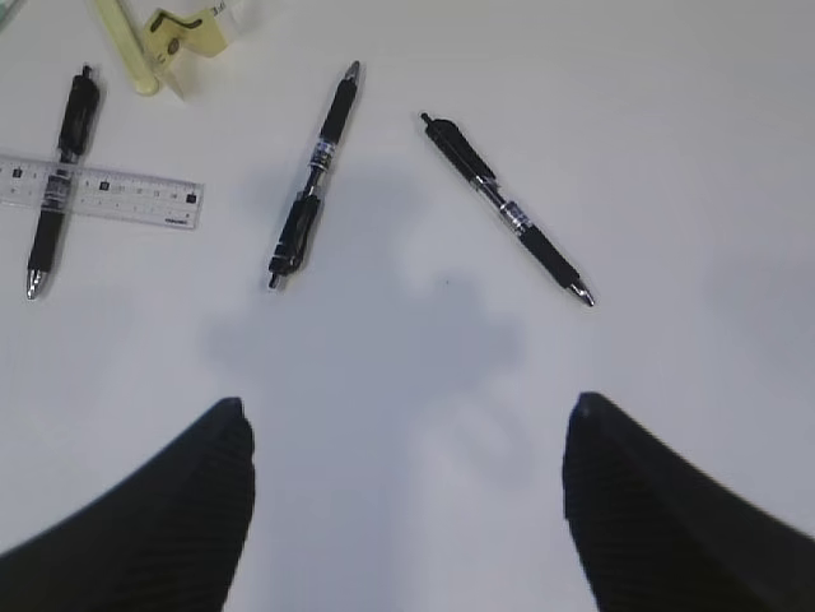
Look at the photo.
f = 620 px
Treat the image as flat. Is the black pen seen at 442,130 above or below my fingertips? Above.
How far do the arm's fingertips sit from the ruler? 0.311 m.
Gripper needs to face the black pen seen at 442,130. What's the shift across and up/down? Right 0.028 m; up 0.003 m.
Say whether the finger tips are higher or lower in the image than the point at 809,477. Higher.
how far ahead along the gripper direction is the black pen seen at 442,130 0.266 m.
